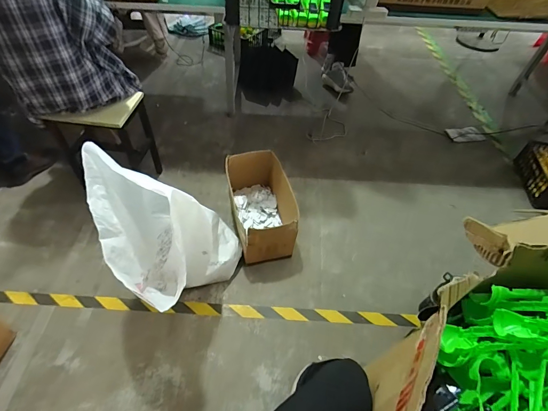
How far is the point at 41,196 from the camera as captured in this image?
57.08 inches

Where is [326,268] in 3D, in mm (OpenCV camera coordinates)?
(221, 269, 1345)

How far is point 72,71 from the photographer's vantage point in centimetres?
102.5

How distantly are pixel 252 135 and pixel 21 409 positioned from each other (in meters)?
1.55

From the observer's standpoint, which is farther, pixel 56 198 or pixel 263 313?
pixel 56 198

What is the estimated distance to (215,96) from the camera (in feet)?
7.11

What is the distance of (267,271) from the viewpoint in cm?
129.6

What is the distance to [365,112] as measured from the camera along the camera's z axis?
6.736 feet

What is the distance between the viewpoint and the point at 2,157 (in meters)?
1.45

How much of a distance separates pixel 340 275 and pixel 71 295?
1069 mm

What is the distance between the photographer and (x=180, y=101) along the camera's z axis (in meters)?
2.12

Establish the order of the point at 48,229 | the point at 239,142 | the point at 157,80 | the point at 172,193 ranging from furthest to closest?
the point at 157,80
the point at 239,142
the point at 48,229
the point at 172,193

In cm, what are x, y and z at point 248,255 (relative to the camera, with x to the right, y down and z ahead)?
(-10.3, 19.9, 124.4)

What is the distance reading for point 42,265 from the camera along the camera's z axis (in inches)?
51.29

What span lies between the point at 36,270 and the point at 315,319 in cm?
115.9

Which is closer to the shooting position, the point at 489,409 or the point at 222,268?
the point at 489,409

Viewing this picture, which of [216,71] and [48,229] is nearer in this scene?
[48,229]

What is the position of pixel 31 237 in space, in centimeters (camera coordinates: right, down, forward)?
(-107.1, 14.0, 134.4)

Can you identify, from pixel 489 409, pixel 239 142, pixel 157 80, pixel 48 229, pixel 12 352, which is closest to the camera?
pixel 489 409

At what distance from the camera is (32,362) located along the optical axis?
100.7 centimetres

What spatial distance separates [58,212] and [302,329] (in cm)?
119.9

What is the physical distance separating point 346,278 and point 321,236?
21.8cm

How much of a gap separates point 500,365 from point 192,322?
3.065 ft
